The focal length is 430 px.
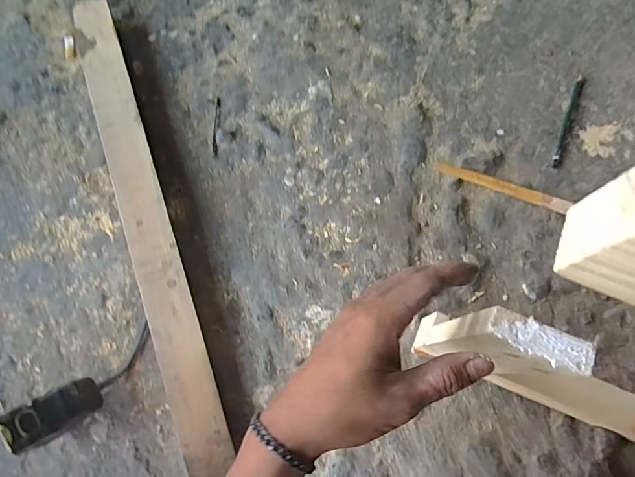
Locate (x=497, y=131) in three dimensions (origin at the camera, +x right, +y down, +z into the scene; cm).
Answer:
(23.9, -14.2, 57.4)

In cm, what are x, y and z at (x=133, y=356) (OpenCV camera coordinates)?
(-20.2, 12.9, 47.4)

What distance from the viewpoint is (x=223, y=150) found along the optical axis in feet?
1.82

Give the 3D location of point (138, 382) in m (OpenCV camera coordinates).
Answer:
(-0.192, 0.154, 0.467)

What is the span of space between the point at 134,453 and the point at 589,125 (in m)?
0.68

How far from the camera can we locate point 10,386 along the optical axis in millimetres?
463

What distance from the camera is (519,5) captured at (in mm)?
643

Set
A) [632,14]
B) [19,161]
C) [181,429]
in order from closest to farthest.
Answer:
[181,429] → [19,161] → [632,14]

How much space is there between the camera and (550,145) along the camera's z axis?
0.56m

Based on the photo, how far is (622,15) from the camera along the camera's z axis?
2.098ft

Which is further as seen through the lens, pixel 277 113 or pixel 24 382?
pixel 277 113

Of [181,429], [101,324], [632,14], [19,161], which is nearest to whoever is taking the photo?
[181,429]

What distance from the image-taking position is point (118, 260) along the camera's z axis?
505 millimetres

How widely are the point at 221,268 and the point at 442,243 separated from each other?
0.26 m

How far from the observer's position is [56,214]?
528 millimetres

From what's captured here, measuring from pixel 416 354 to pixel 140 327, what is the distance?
1.007 feet

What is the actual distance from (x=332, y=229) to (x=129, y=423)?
304 millimetres

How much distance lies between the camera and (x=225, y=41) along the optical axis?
0.61 m

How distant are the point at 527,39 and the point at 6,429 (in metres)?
0.77

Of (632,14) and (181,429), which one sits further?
(632,14)

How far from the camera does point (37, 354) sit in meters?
0.47

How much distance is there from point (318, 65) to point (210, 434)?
47.4 centimetres

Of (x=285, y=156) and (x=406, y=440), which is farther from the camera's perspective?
(x=285, y=156)
